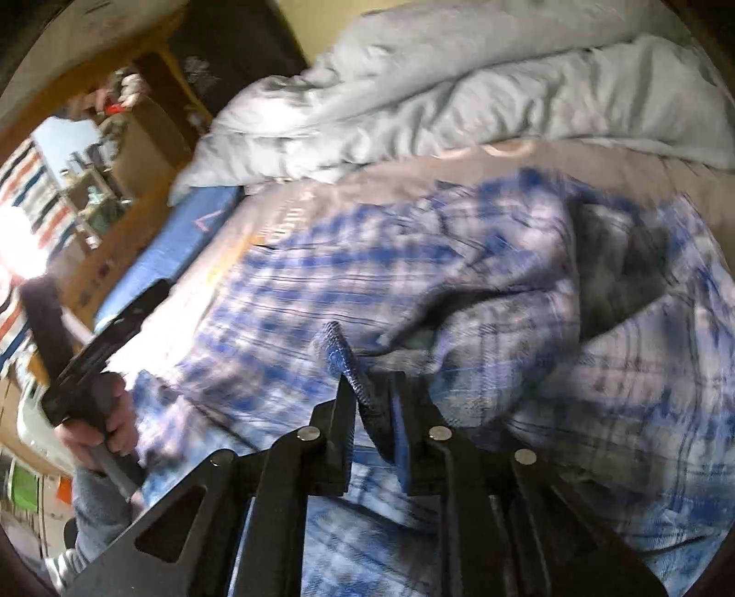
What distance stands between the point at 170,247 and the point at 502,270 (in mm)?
736

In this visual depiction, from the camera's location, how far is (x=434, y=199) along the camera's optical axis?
0.238 metres

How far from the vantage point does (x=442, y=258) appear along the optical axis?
0.216 m

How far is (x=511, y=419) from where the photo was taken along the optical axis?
0.125m

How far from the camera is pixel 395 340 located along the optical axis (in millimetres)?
196

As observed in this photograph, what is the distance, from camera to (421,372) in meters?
0.170

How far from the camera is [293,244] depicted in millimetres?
384

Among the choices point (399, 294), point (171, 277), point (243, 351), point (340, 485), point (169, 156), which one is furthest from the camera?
point (169, 156)

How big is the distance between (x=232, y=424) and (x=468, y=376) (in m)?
0.192

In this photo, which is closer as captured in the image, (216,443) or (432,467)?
(432,467)

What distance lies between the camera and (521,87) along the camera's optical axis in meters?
0.234

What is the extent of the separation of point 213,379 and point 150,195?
38.56 inches

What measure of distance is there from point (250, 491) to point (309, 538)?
0.099m

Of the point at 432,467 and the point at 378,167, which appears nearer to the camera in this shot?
the point at 432,467

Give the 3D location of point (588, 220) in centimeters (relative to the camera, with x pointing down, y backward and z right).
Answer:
(-6.2, -15.1, 16.1)

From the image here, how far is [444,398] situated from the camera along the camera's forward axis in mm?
152

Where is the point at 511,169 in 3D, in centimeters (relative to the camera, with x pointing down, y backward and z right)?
(-15.6, -26.4, 16.6)

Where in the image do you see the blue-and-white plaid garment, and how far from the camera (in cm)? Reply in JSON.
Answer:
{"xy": [349, 285], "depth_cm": 26.3}
